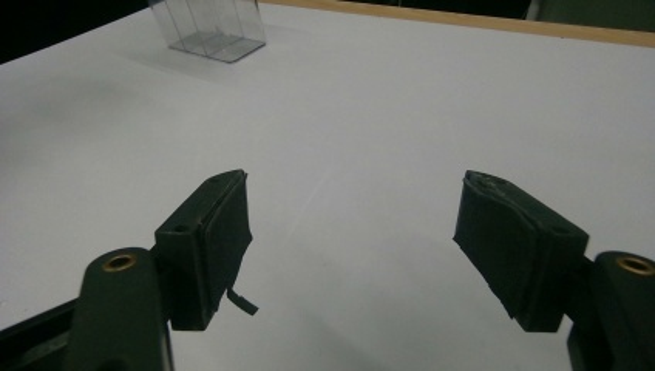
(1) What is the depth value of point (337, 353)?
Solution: Around 145 mm.
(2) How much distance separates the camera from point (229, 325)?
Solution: It's roughly 159 mm from the lens.
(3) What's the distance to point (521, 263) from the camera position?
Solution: Maybe 76 mm.
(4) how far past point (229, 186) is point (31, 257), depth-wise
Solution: It's 111 mm deeper.
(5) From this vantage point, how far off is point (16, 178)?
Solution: It's 259 mm away.
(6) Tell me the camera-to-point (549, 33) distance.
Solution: Around 367 mm.
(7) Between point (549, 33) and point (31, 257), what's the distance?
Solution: It's about 503 mm.
